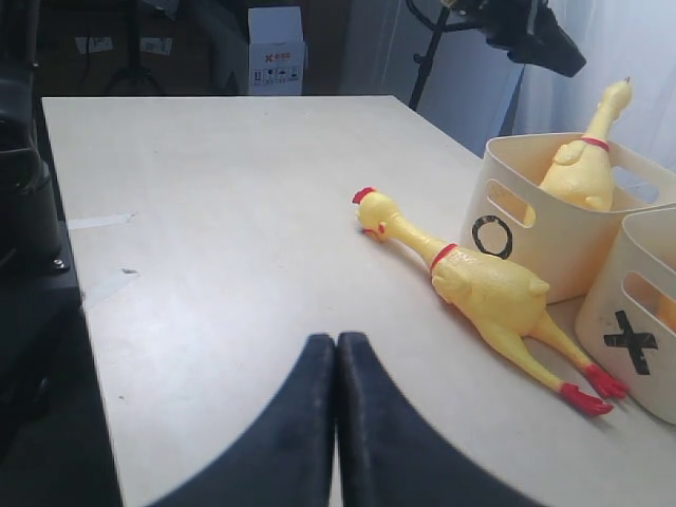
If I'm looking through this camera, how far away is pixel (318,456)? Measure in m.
Approx. 0.070 m
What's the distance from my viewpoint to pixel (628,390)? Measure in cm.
Approx. 52.7 cm
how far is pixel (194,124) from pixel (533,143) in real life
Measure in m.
Approx. 0.535 m
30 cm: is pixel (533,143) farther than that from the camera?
Yes
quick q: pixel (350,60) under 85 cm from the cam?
No
